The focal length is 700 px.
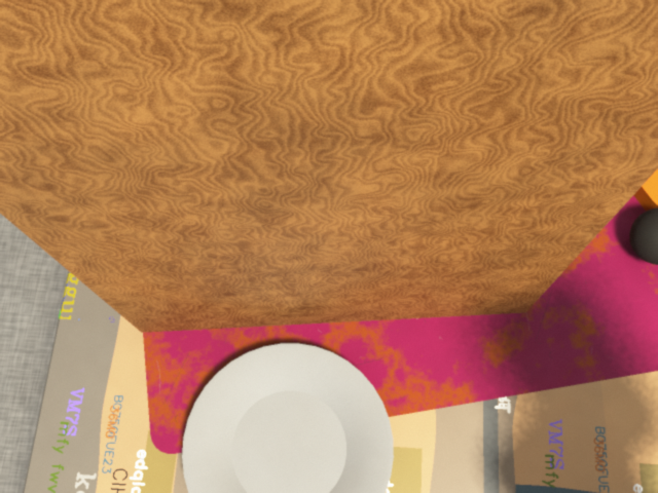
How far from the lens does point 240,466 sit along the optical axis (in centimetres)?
48.9

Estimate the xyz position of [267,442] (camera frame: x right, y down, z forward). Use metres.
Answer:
(-0.043, 0.138, 0.495)

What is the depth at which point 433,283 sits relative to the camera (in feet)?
1.464

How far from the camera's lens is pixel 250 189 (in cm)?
30.3

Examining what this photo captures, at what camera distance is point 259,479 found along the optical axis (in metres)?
0.486

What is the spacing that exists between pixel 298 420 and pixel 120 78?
13.08 inches

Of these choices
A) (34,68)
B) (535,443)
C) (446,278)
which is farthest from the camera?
(535,443)

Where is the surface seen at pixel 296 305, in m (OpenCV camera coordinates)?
(-0.022, 0.040, 0.479)

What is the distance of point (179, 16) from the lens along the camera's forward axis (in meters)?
0.196

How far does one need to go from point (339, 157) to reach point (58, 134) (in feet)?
0.345

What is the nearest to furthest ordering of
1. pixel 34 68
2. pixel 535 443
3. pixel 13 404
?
pixel 34 68 < pixel 535 443 < pixel 13 404

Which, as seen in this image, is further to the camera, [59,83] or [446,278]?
[446,278]

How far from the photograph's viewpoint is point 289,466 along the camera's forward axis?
48.9cm

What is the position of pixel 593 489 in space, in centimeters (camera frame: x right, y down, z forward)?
(18.2, 16.7, 48.3)

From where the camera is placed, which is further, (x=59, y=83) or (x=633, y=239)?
(x=633, y=239)

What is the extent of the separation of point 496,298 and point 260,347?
0.175 metres

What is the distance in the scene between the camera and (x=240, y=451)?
1.617ft

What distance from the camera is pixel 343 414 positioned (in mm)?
498

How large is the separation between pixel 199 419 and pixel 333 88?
12.75 inches

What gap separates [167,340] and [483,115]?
13.62 inches

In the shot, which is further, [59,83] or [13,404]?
[13,404]

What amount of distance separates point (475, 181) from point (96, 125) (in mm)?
158

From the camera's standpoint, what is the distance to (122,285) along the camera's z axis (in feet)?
1.374
